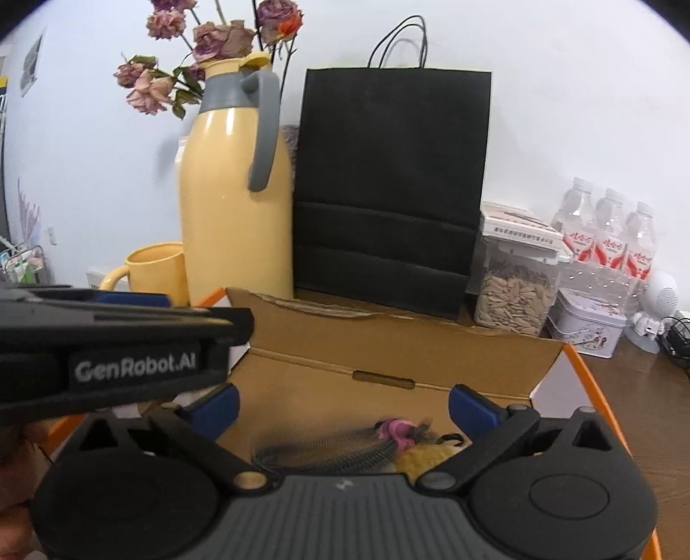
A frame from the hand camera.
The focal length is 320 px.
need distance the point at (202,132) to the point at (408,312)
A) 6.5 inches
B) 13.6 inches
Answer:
B
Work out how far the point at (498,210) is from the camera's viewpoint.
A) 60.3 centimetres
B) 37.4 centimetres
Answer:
B
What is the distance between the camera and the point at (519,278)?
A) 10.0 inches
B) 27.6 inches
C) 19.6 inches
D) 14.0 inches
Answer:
D
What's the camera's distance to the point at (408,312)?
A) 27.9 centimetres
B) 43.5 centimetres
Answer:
B
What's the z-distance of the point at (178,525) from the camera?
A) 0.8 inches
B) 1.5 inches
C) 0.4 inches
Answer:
B
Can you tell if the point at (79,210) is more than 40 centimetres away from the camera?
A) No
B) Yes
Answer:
B
